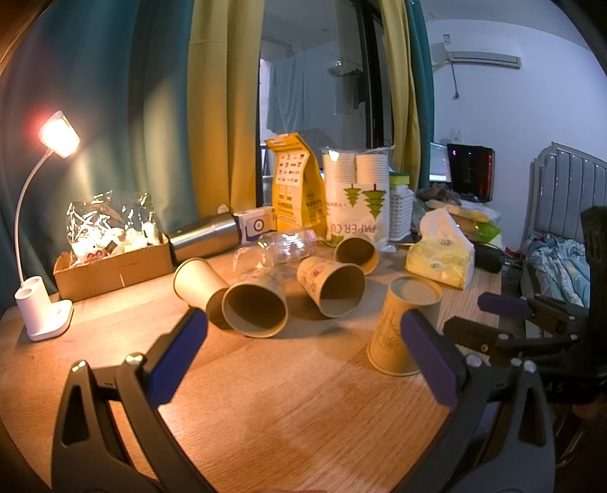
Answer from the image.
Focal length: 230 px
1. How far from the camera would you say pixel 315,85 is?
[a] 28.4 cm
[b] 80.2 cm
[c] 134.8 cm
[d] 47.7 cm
c
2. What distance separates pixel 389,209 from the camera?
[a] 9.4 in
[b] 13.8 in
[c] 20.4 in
c
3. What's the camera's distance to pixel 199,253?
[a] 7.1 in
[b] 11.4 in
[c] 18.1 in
c
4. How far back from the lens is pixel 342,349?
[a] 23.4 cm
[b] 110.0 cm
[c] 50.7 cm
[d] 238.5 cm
a
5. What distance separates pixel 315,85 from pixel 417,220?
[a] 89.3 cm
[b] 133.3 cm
b
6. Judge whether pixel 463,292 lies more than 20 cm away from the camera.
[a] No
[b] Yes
b
